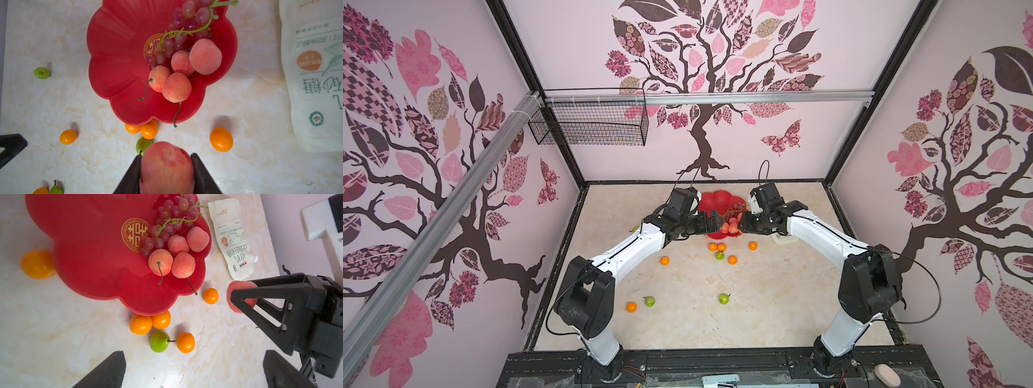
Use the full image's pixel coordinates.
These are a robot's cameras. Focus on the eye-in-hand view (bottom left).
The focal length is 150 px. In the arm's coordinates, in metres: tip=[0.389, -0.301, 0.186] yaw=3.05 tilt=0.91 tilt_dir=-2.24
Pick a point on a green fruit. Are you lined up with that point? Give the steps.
Green fruit: at (159, 341)
Spot straight below the gripper: (127, 336)
Error right in the image: about 0.042 m
Error up in the image: about -0.007 m
Image right, in the arm's axes = (cos(yaw), sin(yaw)) = (cos(3.05), sin(3.05)) = (-0.996, 0.091)
Image up, in the arm's axes = (-sin(yaw), cos(yaw)) = (-0.091, -0.996)
Move = error right * image right + error up * image up = 0.042 * (-0.996, 0.091) + (-0.007) * (-0.091, -0.996) = (-0.041, 0.011) m
Target = tip + move = (0.389, -0.301) + (-0.041, 0.011) = (0.348, -0.290) m
Length of the move = sqrt((-0.041)^2 + 0.011^2) = 0.042 m
Lined up (within 0.02 m)? 0.042 >= 0.02, so no
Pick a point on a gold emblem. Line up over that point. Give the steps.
Gold emblem: at (135, 235)
Spot straight below the gripper: (127, 336)
Error right in the image: about -0.005 m, ignoring height (the point only appears right of the landing spot because of the viewpoint)
Error up in the image: about 0.156 m
Image right, in the arm's axes = (cos(yaw), sin(yaw)) = (cos(3.05), sin(3.05)) = (-0.996, 0.091)
Image up, in the arm's axes = (-sin(yaw), cos(yaw)) = (-0.091, -0.996)
Move = error right * image right + error up * image up = -0.005 * (-0.996, 0.091) + 0.156 * (-0.091, -0.996) = (-0.009, -0.156) m
Target = tip + move = (0.389, -0.301) + (-0.009, -0.156) = (0.380, -0.457) m
Length of the move = sqrt((-0.009)^2 + (-0.156)^2) = 0.156 m
Lined up to begin with (within 0.02 m)? 0.156 >= 0.02, so no
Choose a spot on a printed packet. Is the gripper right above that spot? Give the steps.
Printed packet: at (232, 236)
Spot straight below the gripper: (127, 336)
Error right in the image: about 0.254 m
Error up in the image: about 0.231 m
Image right, in the arm's axes = (cos(yaw), sin(yaw)) = (cos(3.05), sin(3.05)) = (-0.996, 0.091)
Image up, in the arm's axes = (-sin(yaw), cos(yaw)) = (-0.091, -0.996)
Move = error right * image right + error up * image up = 0.254 * (-0.996, 0.091) + 0.231 * (-0.091, -0.996) = (-0.274, -0.207) m
Target = tip + move = (0.389, -0.301) + (-0.274, -0.207) = (0.115, -0.508) m
Length of the move = sqrt((-0.274)^2 + (-0.207)^2) = 0.343 m
Lined up (within 0.02 m)? 0.343 >= 0.02, so no
